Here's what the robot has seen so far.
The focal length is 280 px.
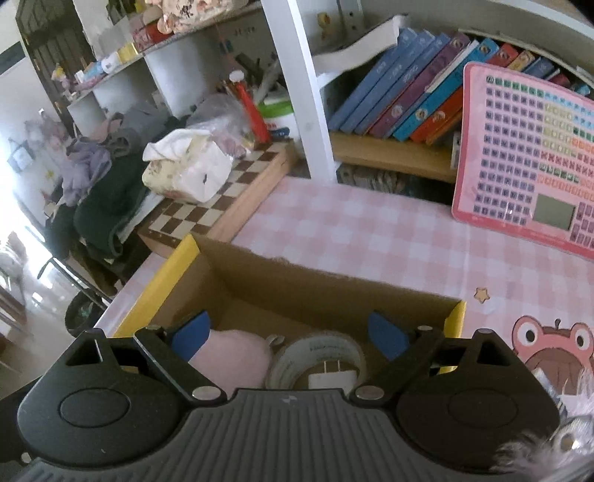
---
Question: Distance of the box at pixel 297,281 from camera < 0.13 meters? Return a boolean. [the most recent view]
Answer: False

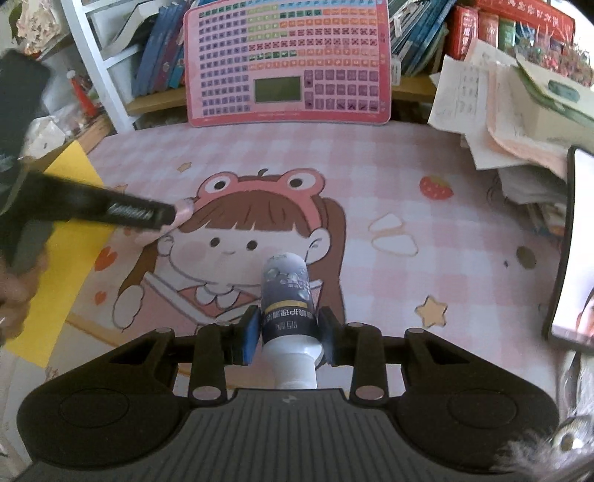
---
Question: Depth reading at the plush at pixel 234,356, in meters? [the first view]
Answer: 0.207

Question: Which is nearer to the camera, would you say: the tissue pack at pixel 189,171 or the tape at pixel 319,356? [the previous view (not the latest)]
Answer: tape

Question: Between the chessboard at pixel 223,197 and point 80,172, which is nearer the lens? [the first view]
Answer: chessboard at pixel 223,197

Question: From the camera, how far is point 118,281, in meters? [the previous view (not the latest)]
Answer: 0.644

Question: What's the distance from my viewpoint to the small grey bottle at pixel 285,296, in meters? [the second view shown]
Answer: 0.135

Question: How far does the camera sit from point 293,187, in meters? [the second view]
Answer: 0.278

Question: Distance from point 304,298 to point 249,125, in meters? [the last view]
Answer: 0.325

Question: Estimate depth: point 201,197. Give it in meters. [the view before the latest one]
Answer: 0.389

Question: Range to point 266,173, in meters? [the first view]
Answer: 0.436

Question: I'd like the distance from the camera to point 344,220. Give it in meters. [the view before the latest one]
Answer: 0.379

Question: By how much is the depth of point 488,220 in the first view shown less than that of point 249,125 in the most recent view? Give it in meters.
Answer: 0.081

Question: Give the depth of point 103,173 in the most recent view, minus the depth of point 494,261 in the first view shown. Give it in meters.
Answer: 0.114

